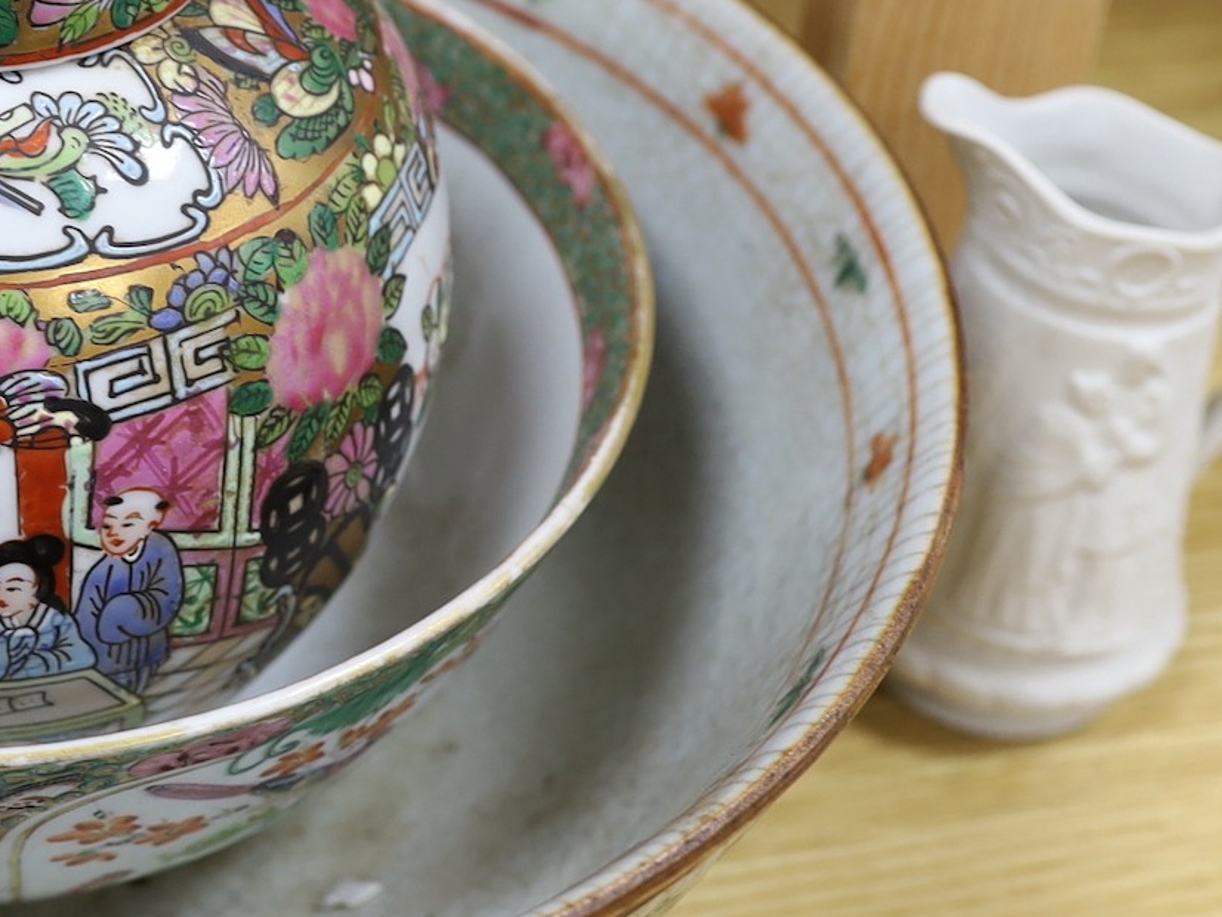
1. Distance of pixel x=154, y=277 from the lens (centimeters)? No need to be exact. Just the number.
47
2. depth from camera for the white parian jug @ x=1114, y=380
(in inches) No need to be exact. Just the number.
22
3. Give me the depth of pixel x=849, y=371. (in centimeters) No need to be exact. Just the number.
55
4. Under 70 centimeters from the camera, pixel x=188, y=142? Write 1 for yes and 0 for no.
1
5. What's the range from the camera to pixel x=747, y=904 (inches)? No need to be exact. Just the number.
23
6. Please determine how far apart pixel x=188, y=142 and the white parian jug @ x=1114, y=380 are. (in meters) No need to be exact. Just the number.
0.18
